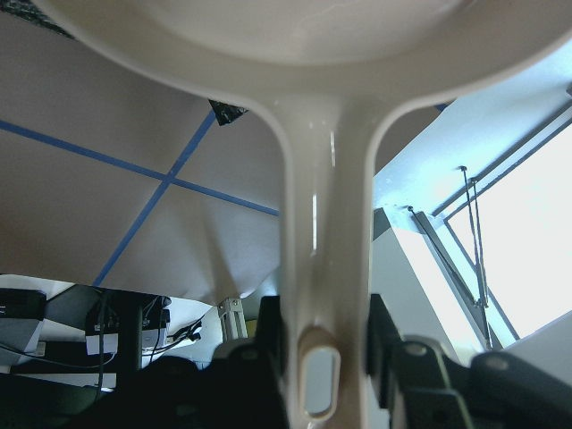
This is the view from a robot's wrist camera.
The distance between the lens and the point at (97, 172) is 45 cm.
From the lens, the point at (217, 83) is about 15 cm away.
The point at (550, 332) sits 140 cm from the camera.
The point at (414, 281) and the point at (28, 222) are 142 cm apart.
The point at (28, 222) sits 47 cm from the camera.
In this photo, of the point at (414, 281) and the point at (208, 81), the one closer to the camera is the point at (208, 81).
